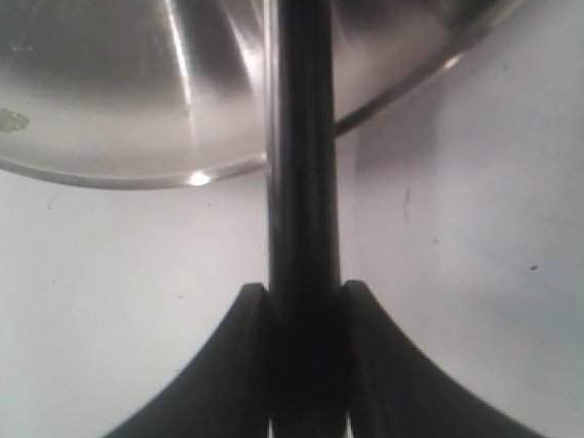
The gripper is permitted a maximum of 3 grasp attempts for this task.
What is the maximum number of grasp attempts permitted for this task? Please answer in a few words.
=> 3 grasp attempts
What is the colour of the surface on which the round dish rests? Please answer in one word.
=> White
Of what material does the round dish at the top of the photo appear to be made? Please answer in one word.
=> Metal
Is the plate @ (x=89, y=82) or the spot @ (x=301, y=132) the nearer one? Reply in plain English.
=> The spot @ (x=301, y=132), I think.
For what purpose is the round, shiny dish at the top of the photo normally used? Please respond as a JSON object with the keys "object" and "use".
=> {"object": "round dish", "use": "holding food"}
